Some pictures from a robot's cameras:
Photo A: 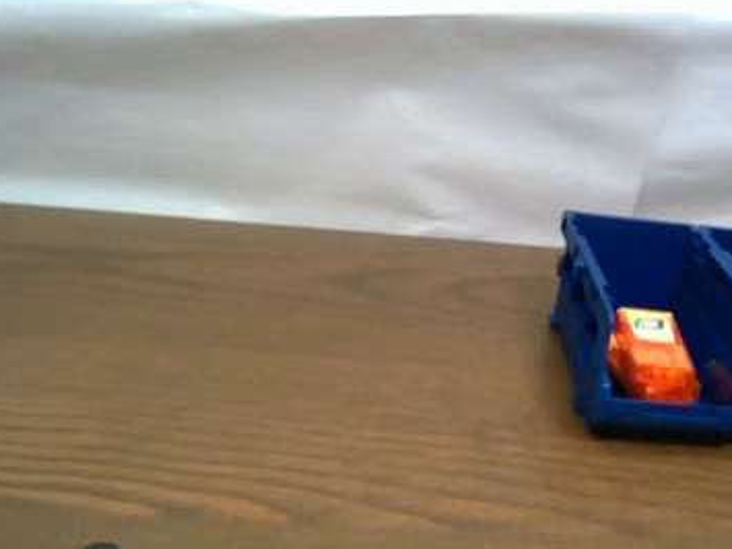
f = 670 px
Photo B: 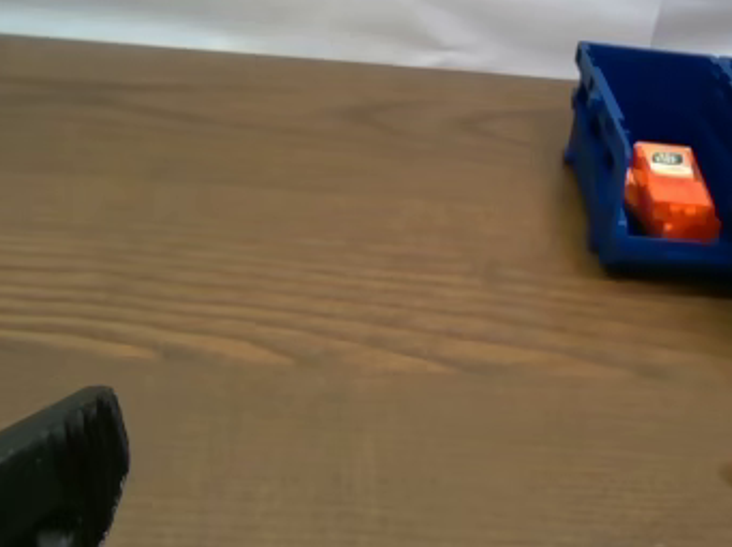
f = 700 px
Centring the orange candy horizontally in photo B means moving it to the left.
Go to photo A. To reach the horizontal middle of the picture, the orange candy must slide left.
